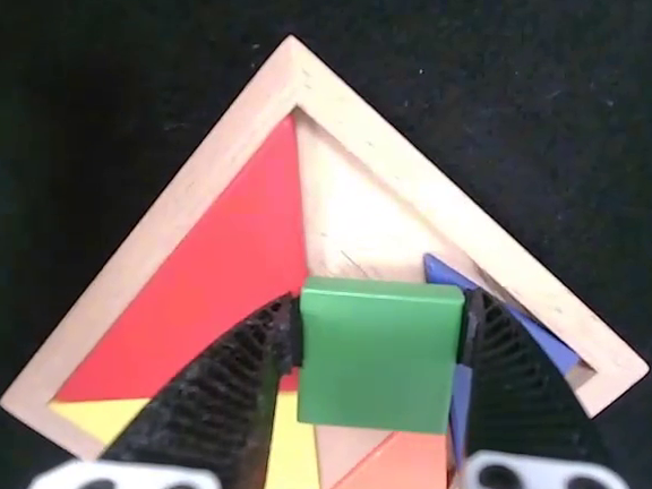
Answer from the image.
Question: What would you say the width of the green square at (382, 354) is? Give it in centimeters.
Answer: 3.6 cm

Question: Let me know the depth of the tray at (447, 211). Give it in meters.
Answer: 0.124 m

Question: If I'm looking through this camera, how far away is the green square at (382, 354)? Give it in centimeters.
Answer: 12.0 cm

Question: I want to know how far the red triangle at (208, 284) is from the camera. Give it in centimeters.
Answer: 12.5 cm

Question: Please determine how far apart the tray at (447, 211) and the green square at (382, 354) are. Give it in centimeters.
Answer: 3.8 cm

